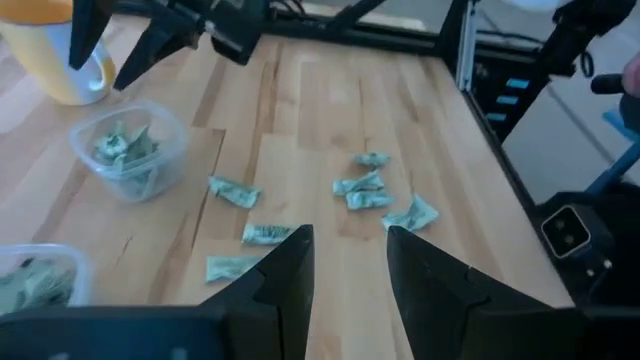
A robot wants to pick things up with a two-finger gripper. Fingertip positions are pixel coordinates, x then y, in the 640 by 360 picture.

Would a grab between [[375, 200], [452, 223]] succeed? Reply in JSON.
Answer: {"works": false, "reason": "blocked"}

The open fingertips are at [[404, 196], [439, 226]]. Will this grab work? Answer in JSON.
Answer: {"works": true}

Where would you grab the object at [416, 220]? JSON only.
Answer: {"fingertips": [[403, 191], [437, 236]]}

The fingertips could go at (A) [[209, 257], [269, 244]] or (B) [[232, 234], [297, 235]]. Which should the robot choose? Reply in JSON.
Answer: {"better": "B", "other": "finger_hits_object"}

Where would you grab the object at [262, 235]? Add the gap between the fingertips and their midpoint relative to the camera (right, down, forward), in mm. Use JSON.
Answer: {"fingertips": [[260, 255], [267, 221]], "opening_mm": 38, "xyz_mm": [-55, 51, 302]}

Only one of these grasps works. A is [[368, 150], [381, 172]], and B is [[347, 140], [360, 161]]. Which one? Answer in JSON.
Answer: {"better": "A", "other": "finger_hits_object"}

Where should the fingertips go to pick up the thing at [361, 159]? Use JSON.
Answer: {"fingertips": [[366, 151], [377, 172]]}

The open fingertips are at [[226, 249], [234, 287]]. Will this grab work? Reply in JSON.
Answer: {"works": true}

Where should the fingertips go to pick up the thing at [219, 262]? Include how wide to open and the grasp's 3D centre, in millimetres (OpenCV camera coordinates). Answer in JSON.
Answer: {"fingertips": [[228, 235], [232, 306]], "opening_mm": 67, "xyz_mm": [-79, 73, 277]}

